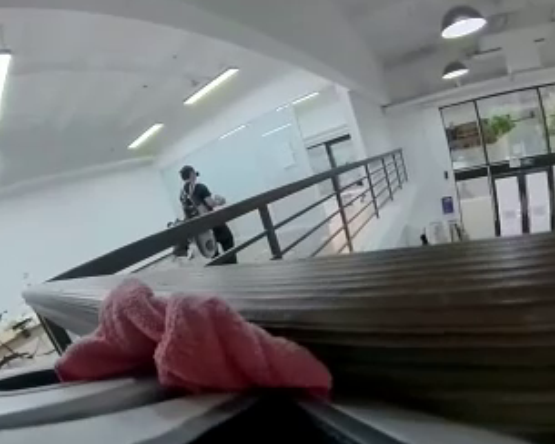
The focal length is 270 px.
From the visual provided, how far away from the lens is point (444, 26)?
2.350 meters

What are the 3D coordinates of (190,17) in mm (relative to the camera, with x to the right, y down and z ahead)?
(-494, -1181, 1366)

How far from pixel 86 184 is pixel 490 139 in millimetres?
9599

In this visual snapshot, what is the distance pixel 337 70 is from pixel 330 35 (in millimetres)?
507

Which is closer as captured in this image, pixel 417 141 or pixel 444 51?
pixel 444 51

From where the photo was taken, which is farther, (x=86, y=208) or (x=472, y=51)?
(x=86, y=208)

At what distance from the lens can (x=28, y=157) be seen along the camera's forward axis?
439.3cm

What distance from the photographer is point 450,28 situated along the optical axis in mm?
2325

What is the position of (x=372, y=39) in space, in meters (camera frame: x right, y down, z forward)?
(1.832, -3.620, 4.795)

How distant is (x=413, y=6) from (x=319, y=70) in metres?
2.772

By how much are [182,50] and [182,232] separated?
4.121m

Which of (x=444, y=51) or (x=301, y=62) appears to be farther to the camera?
(x=444, y=51)

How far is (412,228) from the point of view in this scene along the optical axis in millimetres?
7026

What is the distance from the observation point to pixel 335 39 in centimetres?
324.1

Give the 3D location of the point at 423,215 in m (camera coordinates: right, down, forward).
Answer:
(3.854, -0.216, 6.824)

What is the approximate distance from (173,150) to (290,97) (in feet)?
10.264

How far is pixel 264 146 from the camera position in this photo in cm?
525.5

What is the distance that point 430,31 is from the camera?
4586 mm

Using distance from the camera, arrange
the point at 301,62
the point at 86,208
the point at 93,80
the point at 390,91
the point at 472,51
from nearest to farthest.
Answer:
the point at 301,62
the point at 93,80
the point at 472,51
the point at 86,208
the point at 390,91

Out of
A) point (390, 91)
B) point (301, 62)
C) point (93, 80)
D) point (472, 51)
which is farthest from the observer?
point (390, 91)

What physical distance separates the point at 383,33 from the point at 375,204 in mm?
3531

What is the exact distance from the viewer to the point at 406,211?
14.871ft

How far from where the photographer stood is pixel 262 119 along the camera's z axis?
5.110m
